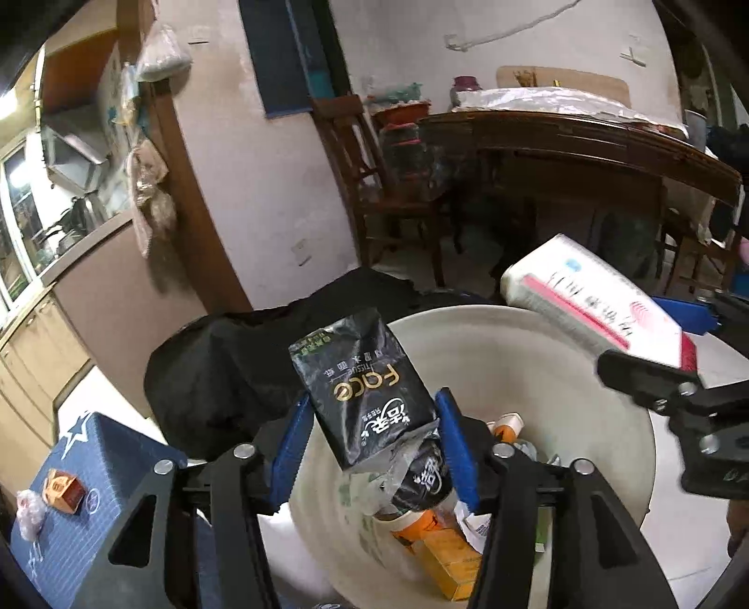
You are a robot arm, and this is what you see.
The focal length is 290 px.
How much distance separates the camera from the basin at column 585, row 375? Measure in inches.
7.4
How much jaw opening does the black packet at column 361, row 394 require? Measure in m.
0.044
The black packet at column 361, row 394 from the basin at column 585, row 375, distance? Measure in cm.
19.7
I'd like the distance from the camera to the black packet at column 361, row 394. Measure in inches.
4.3
